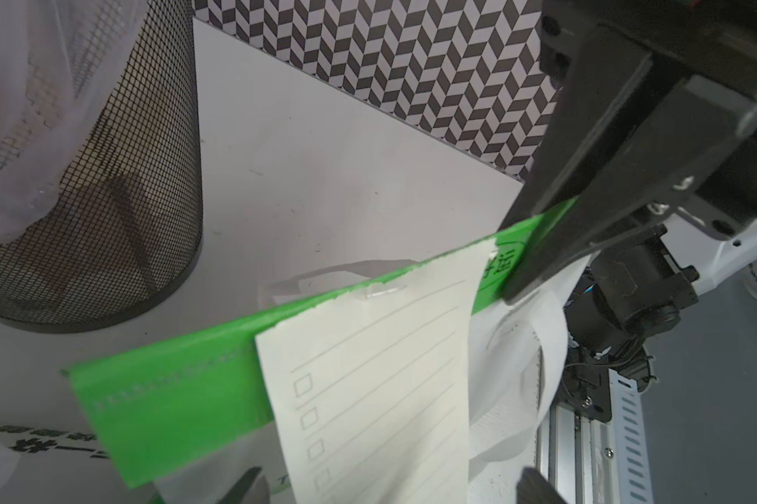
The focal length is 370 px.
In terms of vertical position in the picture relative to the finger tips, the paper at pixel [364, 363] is further up.
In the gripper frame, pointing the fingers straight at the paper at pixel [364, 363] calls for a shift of 0.3 centimeters left and 2.5 centimeters up.
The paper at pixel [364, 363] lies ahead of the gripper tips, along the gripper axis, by 1.1 centimeters.
